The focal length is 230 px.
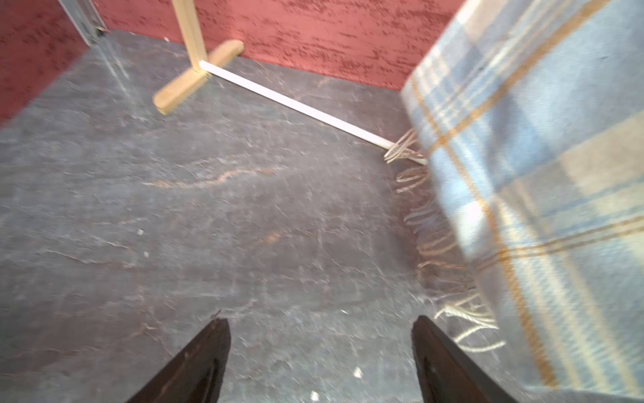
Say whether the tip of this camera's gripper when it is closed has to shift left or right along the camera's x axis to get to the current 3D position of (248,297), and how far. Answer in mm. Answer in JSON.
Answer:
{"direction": "left", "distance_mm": 80}

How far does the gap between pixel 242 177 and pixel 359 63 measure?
0.342 metres

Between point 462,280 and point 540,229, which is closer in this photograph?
point 540,229

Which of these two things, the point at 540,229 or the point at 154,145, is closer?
the point at 540,229

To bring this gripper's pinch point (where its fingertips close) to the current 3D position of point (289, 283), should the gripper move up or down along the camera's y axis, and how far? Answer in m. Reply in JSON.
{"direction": "down", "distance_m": 0.042}

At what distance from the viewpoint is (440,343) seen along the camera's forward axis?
7.6 cm

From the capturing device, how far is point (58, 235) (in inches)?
10.01

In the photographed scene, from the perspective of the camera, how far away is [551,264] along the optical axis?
0.463ft

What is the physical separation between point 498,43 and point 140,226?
0.404 m

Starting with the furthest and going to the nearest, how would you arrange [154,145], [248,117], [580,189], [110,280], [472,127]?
[248,117] > [154,145] > [110,280] > [472,127] > [580,189]

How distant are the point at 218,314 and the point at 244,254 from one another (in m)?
0.065

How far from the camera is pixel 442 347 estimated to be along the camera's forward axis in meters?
0.074

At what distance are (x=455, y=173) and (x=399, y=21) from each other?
1.138ft

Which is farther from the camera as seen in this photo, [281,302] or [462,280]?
[462,280]

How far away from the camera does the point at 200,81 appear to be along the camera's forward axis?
39.8 cm

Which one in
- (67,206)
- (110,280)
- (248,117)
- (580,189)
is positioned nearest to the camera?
(580,189)

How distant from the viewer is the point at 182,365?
6.8 centimetres

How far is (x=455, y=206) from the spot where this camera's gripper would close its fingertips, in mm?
163

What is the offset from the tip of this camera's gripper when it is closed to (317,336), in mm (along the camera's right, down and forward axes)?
(-2, 88, 150)

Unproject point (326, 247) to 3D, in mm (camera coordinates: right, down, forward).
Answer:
(10, 58, 295)

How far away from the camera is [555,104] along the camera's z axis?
0.149 metres

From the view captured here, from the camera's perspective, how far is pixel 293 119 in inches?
15.66

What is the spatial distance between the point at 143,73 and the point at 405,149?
0.473 m

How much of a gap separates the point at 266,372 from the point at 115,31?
621mm

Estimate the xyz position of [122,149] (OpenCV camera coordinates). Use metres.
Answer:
(-0.279, -0.067, 0.319)

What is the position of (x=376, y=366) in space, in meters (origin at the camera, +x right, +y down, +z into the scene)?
(0.060, 0.166, 0.240)

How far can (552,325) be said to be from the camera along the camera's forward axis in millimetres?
134
